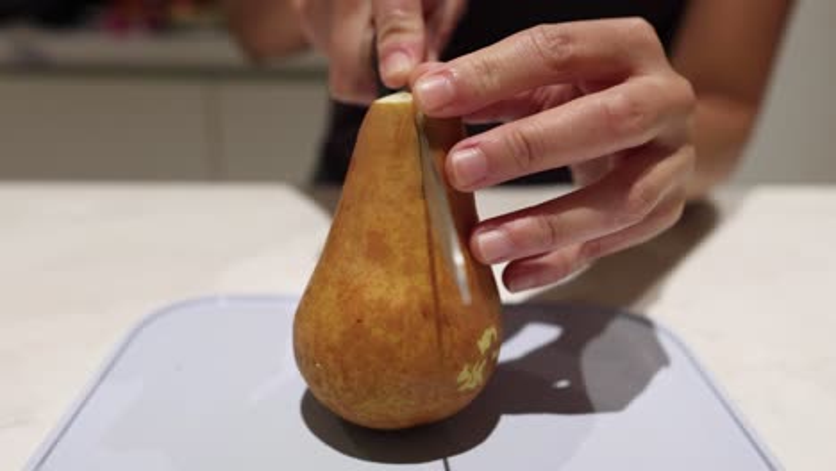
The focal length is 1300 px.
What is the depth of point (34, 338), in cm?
52.5
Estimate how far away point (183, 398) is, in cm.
47.1
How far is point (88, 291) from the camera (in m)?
0.57
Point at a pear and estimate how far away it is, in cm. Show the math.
Location: (397, 289)
Edges: (390, 429), (397, 93)
Apparent size = √((397 - 390)² + (429 - 93)²) = 336 px
Physical size ≈ 11.2 cm
Distance from the camera = focal length × physical size / apparent size = 1300 × 11.2 / 336 = 43.3 cm
